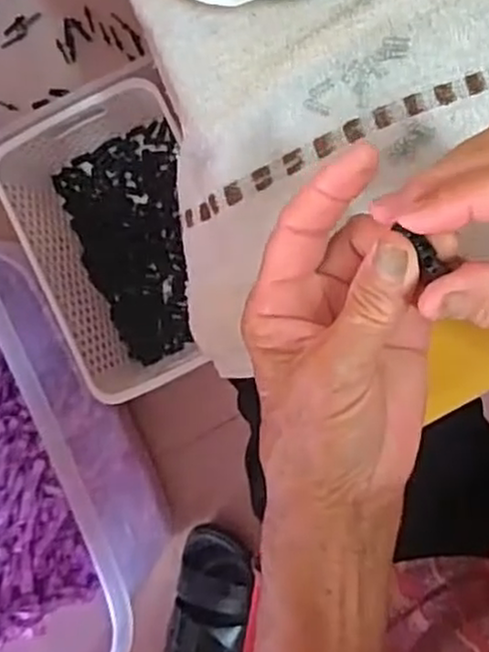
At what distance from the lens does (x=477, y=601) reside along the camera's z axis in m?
0.37

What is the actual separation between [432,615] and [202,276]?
0.714 ft

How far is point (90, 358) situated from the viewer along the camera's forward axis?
2.711ft

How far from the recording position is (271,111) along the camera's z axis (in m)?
0.36

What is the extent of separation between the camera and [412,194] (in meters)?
0.25

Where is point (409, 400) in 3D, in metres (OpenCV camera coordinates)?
(0.070, 0.029, 0.303)

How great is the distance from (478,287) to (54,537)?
0.71m

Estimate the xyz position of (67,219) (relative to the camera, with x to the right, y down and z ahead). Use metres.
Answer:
(-0.211, -0.137, 0.893)

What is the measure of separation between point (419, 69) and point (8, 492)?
66.3 centimetres

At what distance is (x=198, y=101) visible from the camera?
373 mm

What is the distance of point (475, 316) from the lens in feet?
0.82

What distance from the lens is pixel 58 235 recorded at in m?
0.87

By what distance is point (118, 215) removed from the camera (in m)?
0.89

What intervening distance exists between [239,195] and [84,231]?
1.832ft

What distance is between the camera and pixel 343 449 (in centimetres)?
27.6

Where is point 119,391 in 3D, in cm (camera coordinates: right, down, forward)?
(-13.1, 6.2, 83.0)
